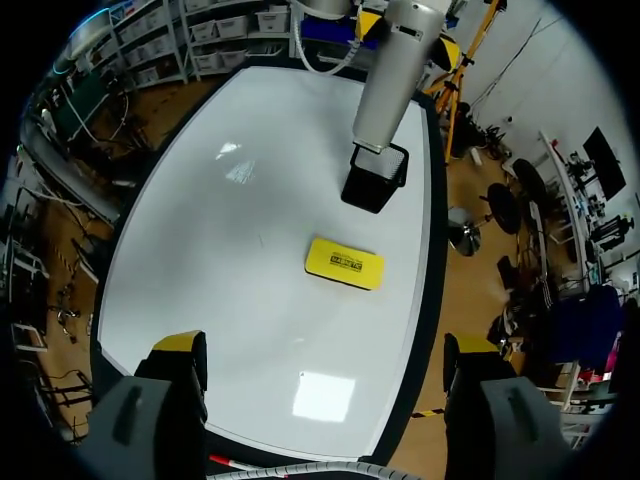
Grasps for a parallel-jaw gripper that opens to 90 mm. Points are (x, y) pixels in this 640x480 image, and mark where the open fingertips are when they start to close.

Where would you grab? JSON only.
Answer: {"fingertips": [[337, 290], [349, 245]]}

